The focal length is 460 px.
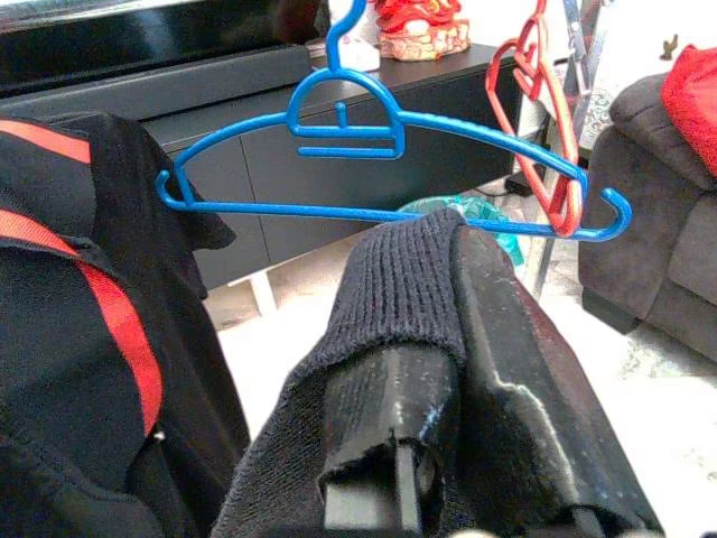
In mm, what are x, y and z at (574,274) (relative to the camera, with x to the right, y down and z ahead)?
(595, 30, 1242)

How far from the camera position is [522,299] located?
2.72 inches

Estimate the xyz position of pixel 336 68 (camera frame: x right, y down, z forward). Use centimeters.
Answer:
(-1.4, -12.0, 27.8)

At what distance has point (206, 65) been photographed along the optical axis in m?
0.910

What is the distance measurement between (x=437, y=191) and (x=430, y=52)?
1.123 feet

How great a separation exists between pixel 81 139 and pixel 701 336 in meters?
1.051

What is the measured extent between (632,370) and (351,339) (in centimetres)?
111.2

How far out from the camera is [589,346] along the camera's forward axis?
1.035m

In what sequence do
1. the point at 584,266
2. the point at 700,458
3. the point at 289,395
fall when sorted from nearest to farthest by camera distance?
1. the point at 289,395
2. the point at 700,458
3. the point at 584,266

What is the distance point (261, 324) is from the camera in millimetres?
1162

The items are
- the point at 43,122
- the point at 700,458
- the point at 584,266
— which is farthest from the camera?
the point at 584,266

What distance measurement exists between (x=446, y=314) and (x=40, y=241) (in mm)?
206

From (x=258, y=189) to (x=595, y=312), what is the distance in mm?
829

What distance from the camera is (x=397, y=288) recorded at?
6.8 centimetres

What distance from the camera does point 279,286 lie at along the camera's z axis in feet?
4.185

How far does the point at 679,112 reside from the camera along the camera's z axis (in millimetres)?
727

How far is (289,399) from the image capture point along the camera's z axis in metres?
0.071

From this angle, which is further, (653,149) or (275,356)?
(275,356)

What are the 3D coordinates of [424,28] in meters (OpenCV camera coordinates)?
(0.159, -0.577, 1.103)

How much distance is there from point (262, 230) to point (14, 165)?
2.532ft

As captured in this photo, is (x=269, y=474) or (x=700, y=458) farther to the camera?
(x=700, y=458)

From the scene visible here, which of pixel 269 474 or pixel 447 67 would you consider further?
pixel 447 67

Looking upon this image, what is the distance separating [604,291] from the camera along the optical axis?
1018 mm
